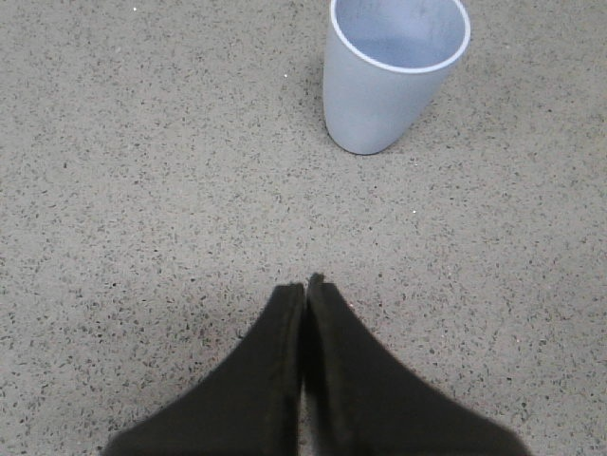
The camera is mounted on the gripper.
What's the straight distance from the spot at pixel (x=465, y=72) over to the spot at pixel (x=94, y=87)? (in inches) 11.5 in.
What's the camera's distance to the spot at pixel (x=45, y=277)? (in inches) 11.1 in.
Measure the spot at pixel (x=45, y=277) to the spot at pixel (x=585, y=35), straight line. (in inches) 18.6 in.
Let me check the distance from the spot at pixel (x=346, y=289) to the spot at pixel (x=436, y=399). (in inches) 9.1 in.
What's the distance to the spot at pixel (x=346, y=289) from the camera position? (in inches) 11.7 in.
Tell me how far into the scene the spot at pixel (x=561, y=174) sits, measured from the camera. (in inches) 13.9 in.
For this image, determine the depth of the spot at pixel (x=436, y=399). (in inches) 2.7 in.
